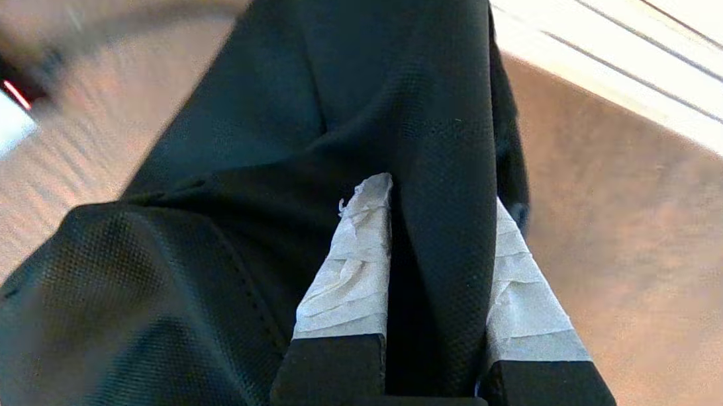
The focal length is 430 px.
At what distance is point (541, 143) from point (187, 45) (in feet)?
1.502

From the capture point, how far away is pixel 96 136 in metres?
0.464

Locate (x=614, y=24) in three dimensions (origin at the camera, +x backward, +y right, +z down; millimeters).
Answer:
(-469, 283, -200)

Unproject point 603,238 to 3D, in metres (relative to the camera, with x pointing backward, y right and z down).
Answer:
(-0.693, 0.402, 0.059)

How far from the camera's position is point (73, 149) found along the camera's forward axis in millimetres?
463

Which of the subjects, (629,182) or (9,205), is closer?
(9,205)

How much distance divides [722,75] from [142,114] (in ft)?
2.296

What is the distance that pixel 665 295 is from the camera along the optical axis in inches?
30.17

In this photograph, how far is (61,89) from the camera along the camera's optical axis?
0.439 meters

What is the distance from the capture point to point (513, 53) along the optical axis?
1.537 ft

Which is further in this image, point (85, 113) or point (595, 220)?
point (595, 220)

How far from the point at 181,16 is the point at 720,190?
832mm

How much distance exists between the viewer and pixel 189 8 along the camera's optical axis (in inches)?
17.20

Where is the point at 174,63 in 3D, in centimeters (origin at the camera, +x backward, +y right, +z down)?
(-45.4, -19.2, -14.4)

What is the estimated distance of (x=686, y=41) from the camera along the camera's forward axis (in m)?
0.497

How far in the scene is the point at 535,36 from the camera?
18.06 inches

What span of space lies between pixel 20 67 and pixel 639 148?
75.9cm

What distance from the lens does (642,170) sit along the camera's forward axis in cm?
63.8

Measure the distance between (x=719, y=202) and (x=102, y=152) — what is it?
35.79 inches

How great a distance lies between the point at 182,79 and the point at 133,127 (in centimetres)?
7.4

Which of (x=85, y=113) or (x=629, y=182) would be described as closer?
(x=85, y=113)
